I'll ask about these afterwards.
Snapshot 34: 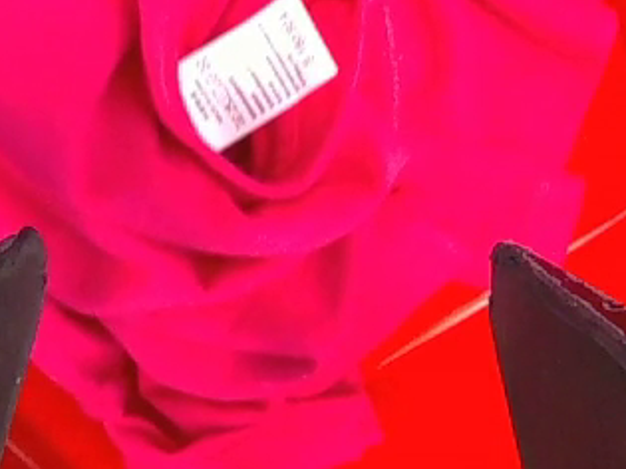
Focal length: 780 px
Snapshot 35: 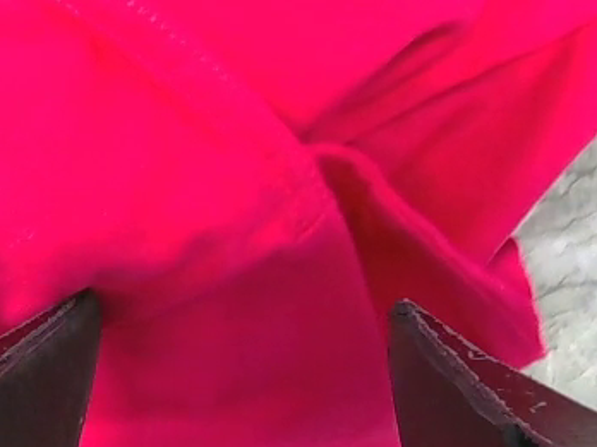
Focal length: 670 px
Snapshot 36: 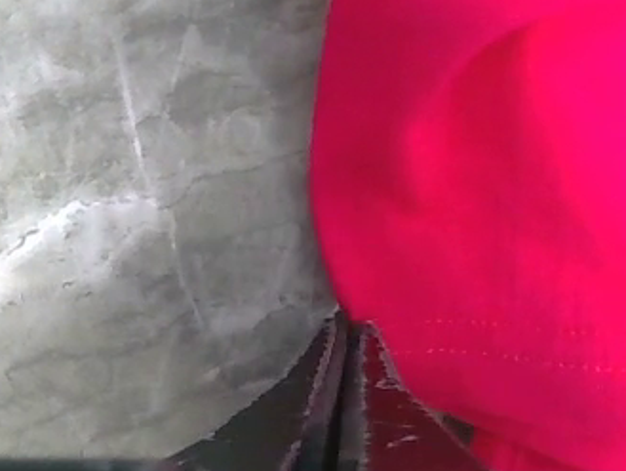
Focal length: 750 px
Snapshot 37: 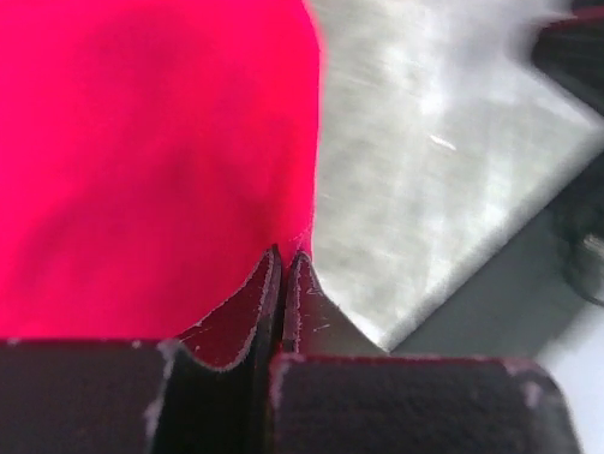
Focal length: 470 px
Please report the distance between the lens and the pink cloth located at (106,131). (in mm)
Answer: 139
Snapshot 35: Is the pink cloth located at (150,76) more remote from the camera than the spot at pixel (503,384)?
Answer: Yes.
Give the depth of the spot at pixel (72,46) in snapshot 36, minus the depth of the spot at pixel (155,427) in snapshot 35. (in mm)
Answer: -34
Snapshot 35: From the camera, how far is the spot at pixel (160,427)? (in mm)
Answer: 157
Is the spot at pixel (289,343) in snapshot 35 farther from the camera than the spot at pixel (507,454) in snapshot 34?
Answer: No.
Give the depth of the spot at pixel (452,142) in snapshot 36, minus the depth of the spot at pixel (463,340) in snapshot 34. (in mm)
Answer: -152
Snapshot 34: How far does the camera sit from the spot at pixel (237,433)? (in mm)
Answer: 253
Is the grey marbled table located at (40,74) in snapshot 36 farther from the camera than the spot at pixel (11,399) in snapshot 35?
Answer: Yes.
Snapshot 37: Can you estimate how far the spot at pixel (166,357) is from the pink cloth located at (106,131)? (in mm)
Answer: 119
